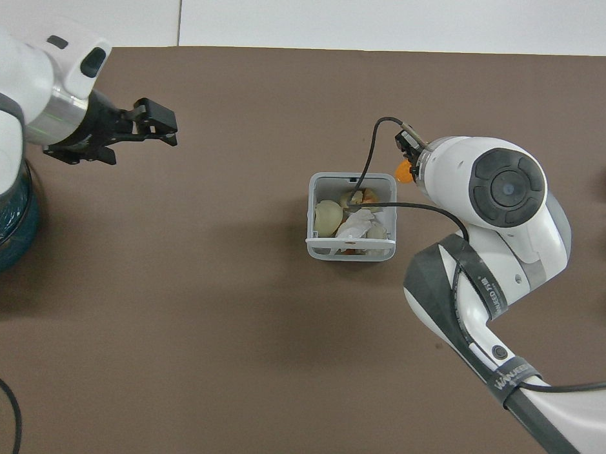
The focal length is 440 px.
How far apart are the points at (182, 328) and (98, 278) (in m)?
0.189
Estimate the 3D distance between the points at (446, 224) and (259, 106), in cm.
45.7
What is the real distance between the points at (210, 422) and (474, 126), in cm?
77.3
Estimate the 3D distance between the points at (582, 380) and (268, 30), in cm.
94.8
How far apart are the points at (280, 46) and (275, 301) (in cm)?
52.9
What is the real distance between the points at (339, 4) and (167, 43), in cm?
37.2
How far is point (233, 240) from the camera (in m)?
0.873
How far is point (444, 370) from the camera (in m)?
0.847
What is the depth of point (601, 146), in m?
0.900
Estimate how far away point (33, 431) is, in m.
0.814
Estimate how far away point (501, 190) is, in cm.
39.6
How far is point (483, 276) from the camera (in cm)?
44.4
